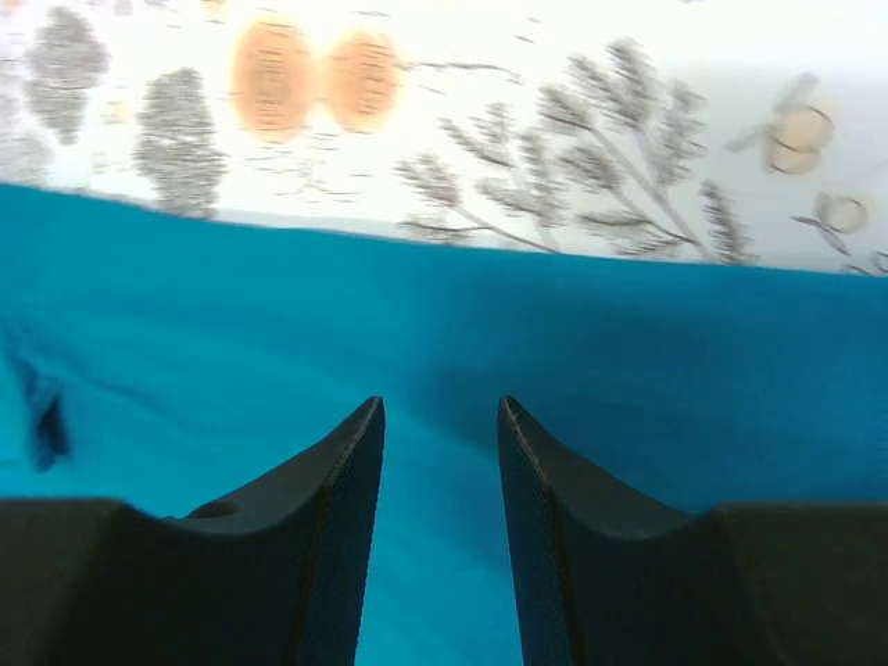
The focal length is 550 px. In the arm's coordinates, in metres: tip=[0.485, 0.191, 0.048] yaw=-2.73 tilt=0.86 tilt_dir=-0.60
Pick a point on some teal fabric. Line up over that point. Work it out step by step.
Teal fabric: at (199, 350)
Going straight down, the gripper lands at: (478, 390)
Error right in the picture ≈ -0.136 m
Error up in the picture ≈ -0.002 m
Picture right, in the arm's axes = (cos(yaw), sin(yaw)) = (cos(-2.73), sin(-2.73)) = (-0.916, -0.400)
Picture up, in the arm's axes = (-sin(yaw), cos(yaw)) = (0.400, -0.916)
Move = error right * picture right + error up * picture up = -0.136 * (-0.916, -0.400) + (-0.002) * (0.400, -0.916) = (0.124, 0.056) m
Target = tip + move = (0.485, 0.191) + (0.124, 0.056) = (0.609, 0.247) m
Distance to move = sqrt(0.124^2 + 0.056^2) = 0.136 m
Lined up before moving (within 0.02 m)? 0.136 >= 0.02, so no
